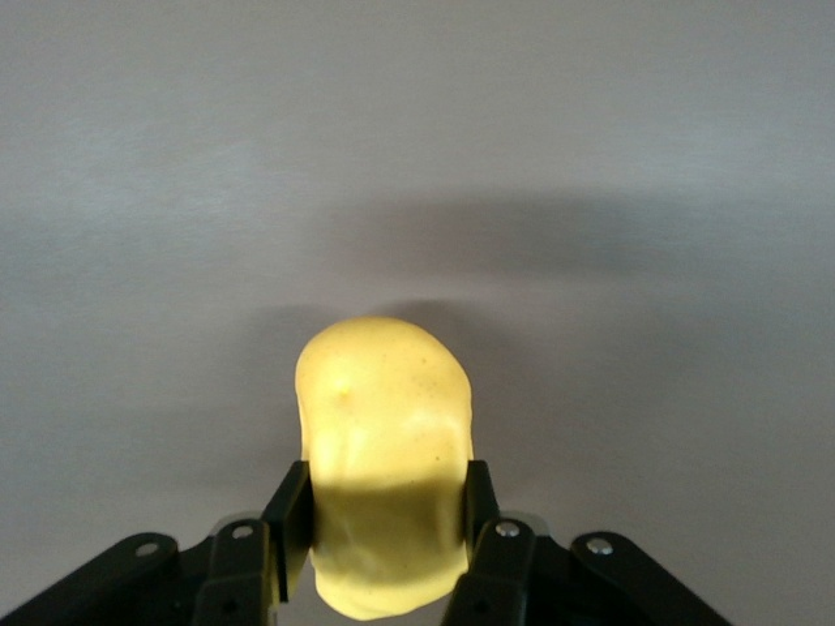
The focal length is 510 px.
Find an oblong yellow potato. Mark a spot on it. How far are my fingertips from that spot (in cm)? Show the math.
Where the fingertips would meet: at (389, 509), depth ~ 16.4 cm
Oblong yellow potato: at (381, 387), depth ~ 13.8 cm
Ahead = object depth - fingertip depth = 13.8 - 16.4 = -2.6 cm
Right of the fingertips ~ -0.1 cm
Down from the fingertips ~ -4.3 cm
Straight-line distance = sqrt(ahead**2 + right**2 + down**2) = sqrt((-2.6)**2 + (-0.1)**2 + (-4.3)**2) = 5.0 cm
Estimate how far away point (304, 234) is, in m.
0.189
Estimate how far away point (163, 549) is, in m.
0.108
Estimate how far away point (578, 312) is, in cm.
19.8
